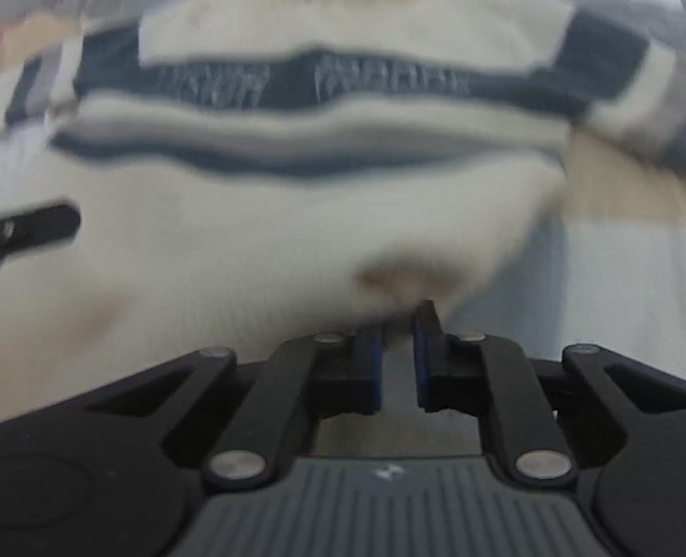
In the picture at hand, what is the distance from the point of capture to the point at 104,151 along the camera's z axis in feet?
1.33

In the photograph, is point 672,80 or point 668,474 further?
point 672,80

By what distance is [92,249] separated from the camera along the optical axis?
335 millimetres

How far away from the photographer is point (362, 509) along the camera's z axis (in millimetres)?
55

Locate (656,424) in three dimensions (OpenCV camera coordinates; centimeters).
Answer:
(4.3, 2.2, 6.2)

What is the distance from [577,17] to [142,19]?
51.1 centimetres

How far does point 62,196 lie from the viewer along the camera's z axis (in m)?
0.38

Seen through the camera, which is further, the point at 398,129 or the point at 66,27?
the point at 66,27

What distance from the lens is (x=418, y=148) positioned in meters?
0.36

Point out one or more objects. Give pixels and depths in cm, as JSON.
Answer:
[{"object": "cream sweater", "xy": [258, 205], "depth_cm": 34.7}]

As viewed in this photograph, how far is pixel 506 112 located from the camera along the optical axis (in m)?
0.38

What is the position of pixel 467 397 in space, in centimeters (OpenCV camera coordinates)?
(2.3, 2.3, 9.7)

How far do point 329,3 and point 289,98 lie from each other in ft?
0.62

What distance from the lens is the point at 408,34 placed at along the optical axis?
1.519ft

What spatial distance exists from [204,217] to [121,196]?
0.265ft

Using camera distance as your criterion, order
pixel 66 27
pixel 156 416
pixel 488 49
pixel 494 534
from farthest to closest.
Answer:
pixel 66 27
pixel 488 49
pixel 156 416
pixel 494 534

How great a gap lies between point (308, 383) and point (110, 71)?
1.763 feet

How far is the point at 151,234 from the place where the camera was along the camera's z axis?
338 millimetres
